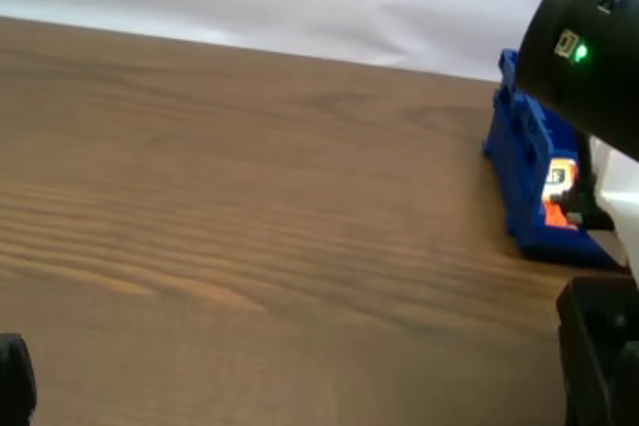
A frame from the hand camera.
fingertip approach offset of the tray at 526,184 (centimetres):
27.4
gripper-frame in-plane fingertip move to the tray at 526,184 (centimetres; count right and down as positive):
(12.2, 11.4)
